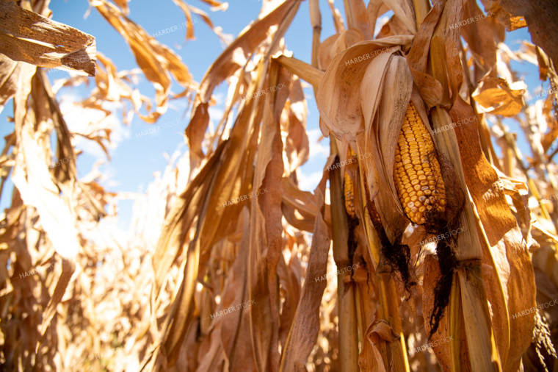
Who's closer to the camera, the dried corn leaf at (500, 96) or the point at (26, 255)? The dried corn leaf at (500, 96)
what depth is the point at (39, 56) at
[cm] Roughly 44.0 cm
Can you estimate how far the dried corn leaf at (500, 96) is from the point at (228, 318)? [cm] Roughly 56.8 cm
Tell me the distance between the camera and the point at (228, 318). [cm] Roughly 61.5 cm
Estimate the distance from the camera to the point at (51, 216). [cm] Roughly 55.6 cm
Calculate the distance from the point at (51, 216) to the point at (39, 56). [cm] Roughly 23.2 cm
